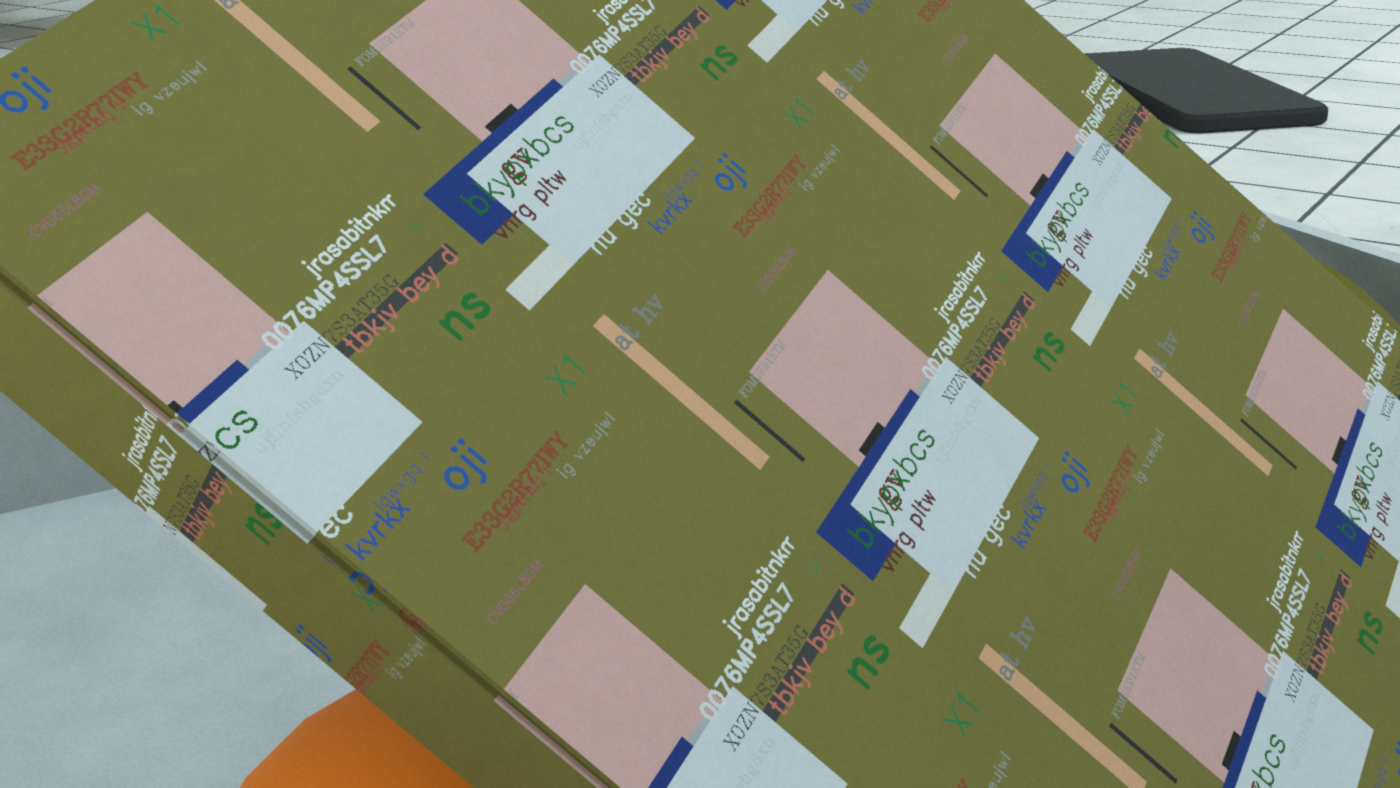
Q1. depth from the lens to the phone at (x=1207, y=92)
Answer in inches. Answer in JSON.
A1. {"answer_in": 29.2}

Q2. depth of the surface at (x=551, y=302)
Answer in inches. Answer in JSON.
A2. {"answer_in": 6.5}

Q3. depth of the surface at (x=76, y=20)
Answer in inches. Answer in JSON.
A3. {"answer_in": 6.1}

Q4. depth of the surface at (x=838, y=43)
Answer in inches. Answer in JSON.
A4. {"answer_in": 8.1}

